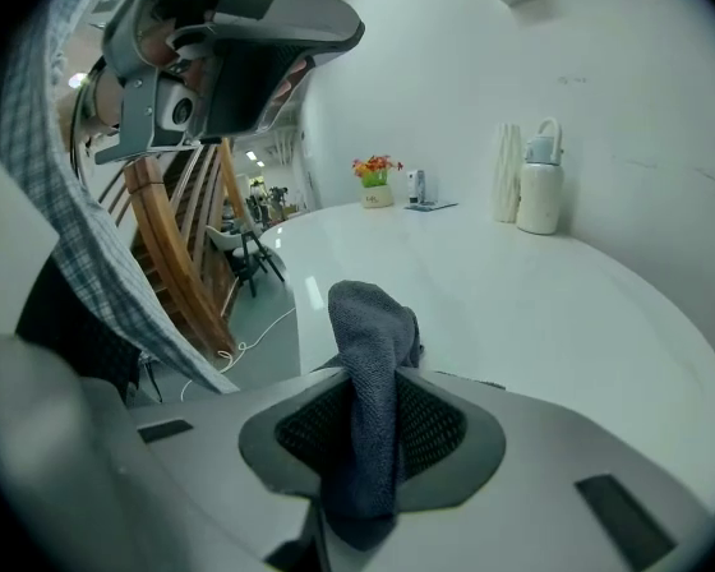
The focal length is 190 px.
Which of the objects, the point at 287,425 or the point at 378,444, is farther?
the point at 378,444

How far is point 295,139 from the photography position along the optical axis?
136.58 inches

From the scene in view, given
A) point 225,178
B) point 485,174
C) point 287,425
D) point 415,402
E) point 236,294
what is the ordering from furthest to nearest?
1. point 225,178
2. point 236,294
3. point 485,174
4. point 415,402
5. point 287,425

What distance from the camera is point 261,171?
12.373 ft

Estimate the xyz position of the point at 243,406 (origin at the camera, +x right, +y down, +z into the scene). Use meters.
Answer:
(-0.041, 0.043, 0.058)

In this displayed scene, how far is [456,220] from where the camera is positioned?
411 millimetres

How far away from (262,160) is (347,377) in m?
4.989

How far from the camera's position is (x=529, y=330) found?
12.8 cm

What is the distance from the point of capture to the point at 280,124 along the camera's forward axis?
3.210 m

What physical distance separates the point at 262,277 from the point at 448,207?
2314 millimetres

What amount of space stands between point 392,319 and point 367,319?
0.019 metres

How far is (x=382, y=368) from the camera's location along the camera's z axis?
9.9 cm

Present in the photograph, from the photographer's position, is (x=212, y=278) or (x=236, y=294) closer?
(x=212, y=278)

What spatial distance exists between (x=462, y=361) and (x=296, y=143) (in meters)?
4.742

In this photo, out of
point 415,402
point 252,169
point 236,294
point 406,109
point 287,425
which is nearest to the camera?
point 287,425

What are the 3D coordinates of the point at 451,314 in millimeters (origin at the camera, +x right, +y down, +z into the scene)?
(89, 28, 169)

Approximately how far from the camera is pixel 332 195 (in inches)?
84.22

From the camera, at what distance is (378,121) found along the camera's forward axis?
76.5 centimetres

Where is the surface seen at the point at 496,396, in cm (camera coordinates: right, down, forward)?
(5.4, 4.5, 6.0)

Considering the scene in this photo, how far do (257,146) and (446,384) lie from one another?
505.0 centimetres

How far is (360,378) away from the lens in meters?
0.096

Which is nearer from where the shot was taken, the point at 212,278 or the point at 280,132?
the point at 212,278

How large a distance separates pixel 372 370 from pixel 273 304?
6.037 ft
